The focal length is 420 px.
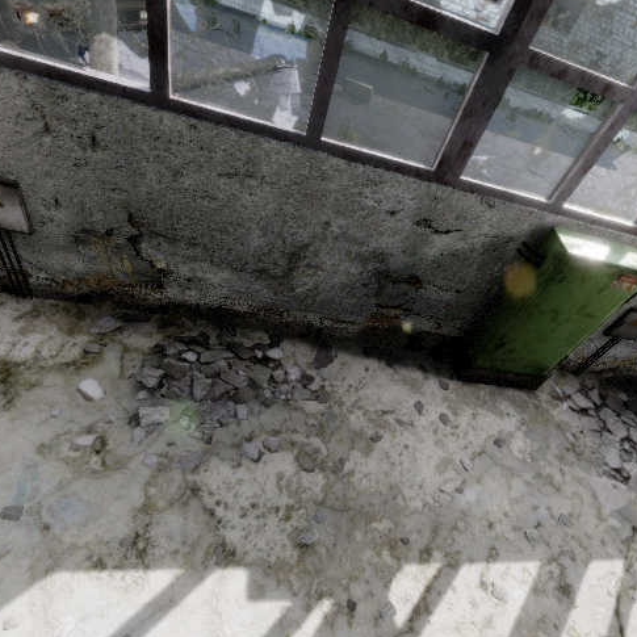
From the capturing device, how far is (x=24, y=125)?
3967 mm

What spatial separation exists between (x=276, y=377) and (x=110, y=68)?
7.24 metres

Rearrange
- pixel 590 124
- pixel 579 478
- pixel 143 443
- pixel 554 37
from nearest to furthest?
pixel 143 443, pixel 579 478, pixel 590 124, pixel 554 37

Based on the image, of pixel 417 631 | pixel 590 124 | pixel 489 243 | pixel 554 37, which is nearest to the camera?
pixel 417 631

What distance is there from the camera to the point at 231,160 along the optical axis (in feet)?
13.7

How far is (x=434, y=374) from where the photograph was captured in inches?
240

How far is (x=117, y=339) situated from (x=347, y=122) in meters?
9.02

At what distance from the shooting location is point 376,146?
1105cm

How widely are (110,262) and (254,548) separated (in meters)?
3.47

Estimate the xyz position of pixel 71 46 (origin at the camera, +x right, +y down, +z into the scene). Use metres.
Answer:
(-5.38, -5.95, 10.32)

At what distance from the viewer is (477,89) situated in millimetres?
3733

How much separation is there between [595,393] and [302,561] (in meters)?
5.65

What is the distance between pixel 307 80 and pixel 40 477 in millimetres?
12421

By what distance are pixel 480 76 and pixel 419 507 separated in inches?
173

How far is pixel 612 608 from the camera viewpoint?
14.1 ft

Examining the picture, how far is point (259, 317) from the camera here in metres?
5.75

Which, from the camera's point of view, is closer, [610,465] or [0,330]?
[0,330]

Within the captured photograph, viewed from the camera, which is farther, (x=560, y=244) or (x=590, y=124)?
(x=590, y=124)

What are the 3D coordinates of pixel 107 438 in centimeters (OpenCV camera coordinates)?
(-213, 124, 445)

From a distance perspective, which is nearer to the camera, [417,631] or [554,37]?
[417,631]

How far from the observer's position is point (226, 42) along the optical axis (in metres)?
13.1

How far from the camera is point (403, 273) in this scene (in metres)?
5.22

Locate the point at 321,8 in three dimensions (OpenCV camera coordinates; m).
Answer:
(0.22, -12.37, 17.87)
